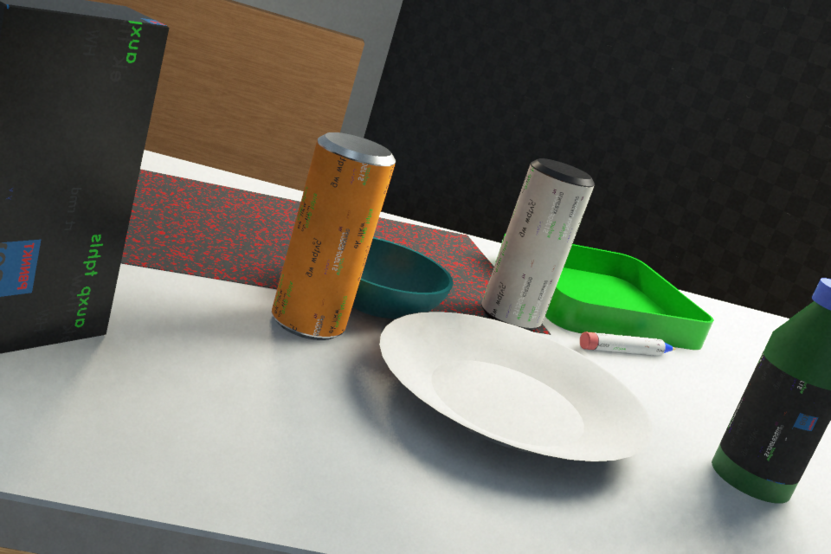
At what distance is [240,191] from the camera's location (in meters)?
0.89

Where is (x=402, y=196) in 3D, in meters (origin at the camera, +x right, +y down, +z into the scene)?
(-0.052, -0.331, 3.903)

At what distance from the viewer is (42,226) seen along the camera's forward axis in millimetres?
496

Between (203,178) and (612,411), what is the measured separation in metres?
0.46

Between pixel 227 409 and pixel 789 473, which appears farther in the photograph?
pixel 789 473

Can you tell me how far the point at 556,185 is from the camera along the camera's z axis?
728 millimetres

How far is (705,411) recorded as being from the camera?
73.4cm

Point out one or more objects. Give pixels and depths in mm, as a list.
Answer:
- marker [623,344]: 789 mm
- can [331,235]: 613 mm

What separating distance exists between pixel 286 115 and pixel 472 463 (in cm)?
172.4

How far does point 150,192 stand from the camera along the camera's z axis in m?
0.82

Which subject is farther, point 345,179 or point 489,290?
point 489,290

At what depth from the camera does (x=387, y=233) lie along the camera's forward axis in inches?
35.76

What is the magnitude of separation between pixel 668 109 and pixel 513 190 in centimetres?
68.0

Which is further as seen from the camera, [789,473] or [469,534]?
[789,473]

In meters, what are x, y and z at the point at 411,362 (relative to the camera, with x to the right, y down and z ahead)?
(-0.003, 0.057, 0.631)

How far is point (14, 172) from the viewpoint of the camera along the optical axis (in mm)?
469

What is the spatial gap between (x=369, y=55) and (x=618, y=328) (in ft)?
10.59

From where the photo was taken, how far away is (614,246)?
3178 mm
